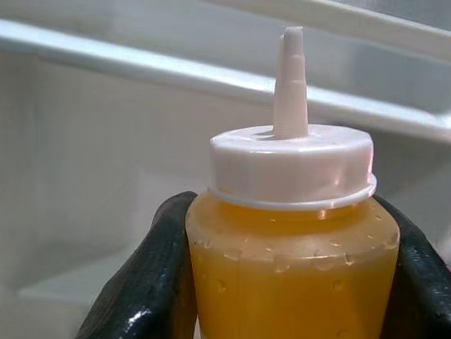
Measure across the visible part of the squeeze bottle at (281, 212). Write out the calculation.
Actual size ≈ 4.1 cm
Opposite edges: (188, 212), (386, 212)
Apparent size = 386 - 188 = 198 px
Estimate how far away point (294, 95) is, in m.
0.065
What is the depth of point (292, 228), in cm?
6.0
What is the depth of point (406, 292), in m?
0.062
